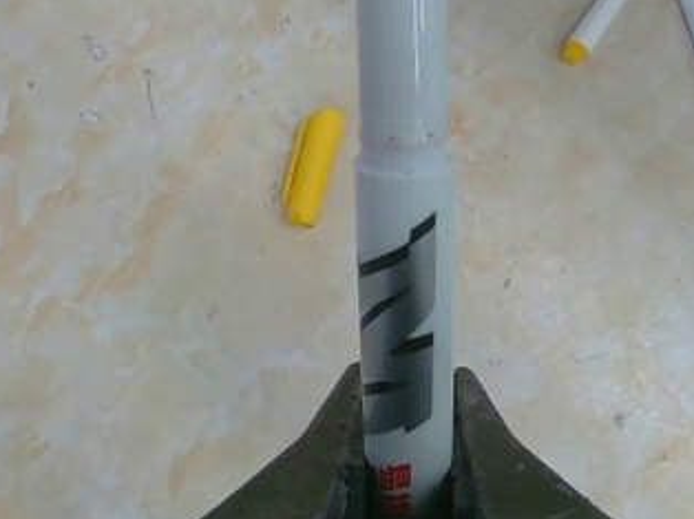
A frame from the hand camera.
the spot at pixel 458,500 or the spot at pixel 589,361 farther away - The spot at pixel 589,361
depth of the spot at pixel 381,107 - 80 millimeters
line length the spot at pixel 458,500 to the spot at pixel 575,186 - 244 millimeters
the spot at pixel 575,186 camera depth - 321 millimeters
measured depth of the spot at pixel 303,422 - 298 millimeters
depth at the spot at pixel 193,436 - 293 millimeters
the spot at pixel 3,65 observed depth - 308 millimeters
